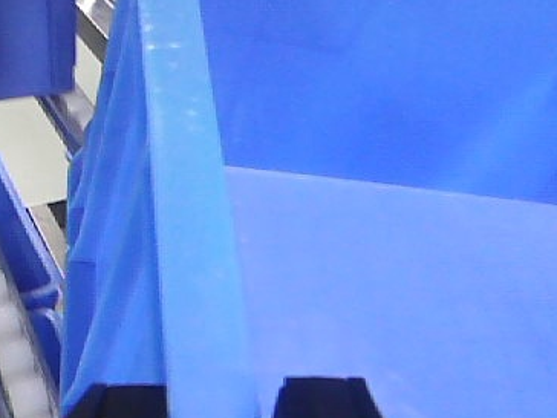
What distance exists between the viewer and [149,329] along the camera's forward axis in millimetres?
144

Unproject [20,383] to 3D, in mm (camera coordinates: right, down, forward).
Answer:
(-155, 105, 449)

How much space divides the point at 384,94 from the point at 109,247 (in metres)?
0.179

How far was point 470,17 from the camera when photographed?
1.122 ft

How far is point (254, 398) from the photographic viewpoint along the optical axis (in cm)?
11.6

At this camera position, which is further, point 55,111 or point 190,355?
point 55,111

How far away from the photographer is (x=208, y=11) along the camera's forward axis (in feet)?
1.030

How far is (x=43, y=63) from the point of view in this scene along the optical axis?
2.265 ft

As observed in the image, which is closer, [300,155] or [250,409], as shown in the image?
[250,409]

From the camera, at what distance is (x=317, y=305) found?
34.8 cm

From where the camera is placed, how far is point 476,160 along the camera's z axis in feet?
1.337

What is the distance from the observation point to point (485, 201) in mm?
427

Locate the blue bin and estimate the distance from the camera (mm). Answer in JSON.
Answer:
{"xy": [430, 336], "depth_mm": 358}

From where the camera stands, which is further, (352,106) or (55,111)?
(55,111)

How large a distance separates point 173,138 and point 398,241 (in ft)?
0.794

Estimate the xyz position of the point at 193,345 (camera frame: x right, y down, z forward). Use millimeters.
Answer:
(-14, 22, 122)

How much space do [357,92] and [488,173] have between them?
9.8cm

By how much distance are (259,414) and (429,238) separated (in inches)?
11.45
